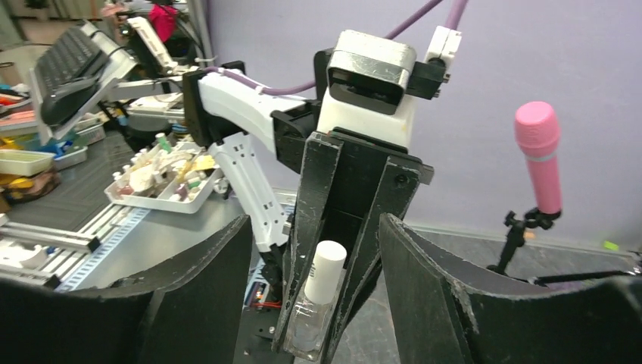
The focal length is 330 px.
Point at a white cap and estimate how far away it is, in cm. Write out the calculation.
Location: (326, 269)
Edges: (316, 303), (334, 242)
Apparent span = sqrt((334 - 316)^2 + (303 - 242)^2) = 64 px
Physical span: about 3.2 cm
Distance = focal length * physical span / apparent span = 330 * 3.2 / 64 = 16.5 cm
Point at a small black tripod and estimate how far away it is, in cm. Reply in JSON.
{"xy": [538, 219], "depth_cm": 49.0}
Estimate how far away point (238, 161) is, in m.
0.518
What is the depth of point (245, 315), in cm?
59.1
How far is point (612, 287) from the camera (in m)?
0.035
